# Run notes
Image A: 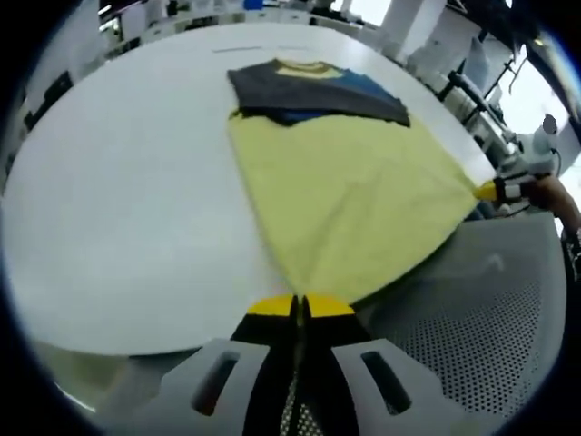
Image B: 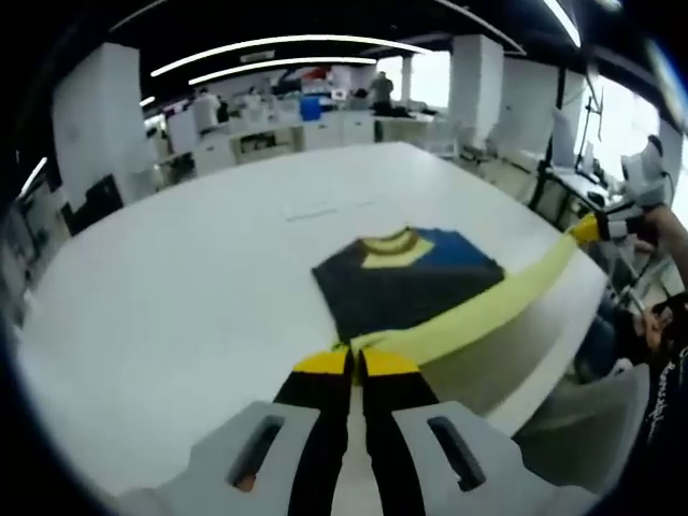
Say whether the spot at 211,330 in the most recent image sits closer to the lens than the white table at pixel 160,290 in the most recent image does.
Yes.
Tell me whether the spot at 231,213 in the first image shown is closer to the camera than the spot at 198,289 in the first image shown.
No.
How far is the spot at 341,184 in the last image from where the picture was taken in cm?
68.7 centimeters.
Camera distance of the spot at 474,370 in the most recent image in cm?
24.2 centimeters.
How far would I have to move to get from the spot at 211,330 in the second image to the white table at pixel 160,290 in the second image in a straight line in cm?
18.9 centimeters.
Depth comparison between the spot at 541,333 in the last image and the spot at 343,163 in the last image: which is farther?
The spot at 343,163 in the last image.
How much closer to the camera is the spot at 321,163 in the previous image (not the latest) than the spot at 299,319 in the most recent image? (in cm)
11.9 centimeters.
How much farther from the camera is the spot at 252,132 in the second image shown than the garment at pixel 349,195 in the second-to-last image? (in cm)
167.9 centimeters.
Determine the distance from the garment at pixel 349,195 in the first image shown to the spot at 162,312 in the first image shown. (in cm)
19.7 centimeters.
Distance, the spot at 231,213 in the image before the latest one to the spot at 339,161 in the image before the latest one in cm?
12.6 centimeters.
